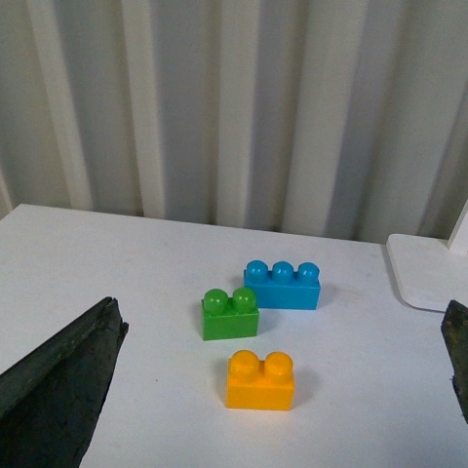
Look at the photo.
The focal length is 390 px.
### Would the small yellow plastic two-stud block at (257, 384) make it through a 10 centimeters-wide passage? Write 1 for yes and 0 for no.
1

